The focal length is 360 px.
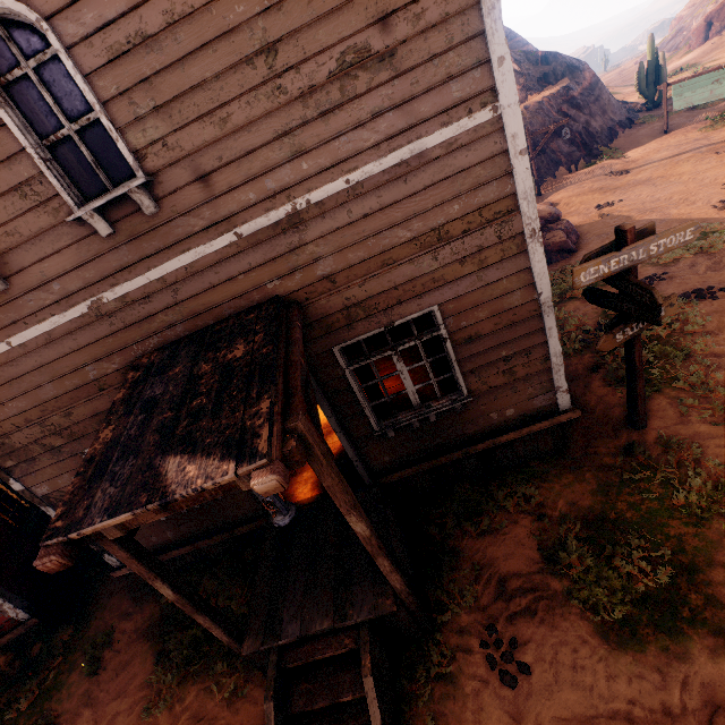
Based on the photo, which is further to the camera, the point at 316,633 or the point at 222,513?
the point at 222,513

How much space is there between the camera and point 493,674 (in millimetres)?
4035

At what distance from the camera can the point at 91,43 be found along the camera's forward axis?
10.3 feet

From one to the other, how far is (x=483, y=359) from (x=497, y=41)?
10.8 feet

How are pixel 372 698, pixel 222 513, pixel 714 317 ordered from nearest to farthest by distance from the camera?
pixel 372 698, pixel 222 513, pixel 714 317

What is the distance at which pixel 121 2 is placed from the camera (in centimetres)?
303

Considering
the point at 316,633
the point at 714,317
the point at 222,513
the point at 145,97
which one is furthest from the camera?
the point at 714,317

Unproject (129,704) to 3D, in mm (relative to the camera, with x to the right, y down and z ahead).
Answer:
(-3294, 4832, 5129)

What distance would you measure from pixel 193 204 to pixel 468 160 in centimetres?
289

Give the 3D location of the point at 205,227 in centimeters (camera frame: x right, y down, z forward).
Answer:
(-168, -145, 388)

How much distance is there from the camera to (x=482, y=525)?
5.44 metres

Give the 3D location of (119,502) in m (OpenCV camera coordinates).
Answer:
(-1.88, 1.08, 2.81)

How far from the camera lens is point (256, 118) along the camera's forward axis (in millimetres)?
3459

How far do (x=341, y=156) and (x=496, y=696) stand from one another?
5.89 metres

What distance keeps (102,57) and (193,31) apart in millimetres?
839

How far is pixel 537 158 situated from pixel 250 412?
22.1 meters

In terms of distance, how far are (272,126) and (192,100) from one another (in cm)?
74

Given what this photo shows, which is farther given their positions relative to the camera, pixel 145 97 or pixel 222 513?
pixel 222 513

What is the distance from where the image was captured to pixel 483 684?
4.01m

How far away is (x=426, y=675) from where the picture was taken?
4262mm

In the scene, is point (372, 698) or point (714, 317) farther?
point (714, 317)

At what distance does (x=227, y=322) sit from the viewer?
168 inches

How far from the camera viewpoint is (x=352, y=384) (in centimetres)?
489
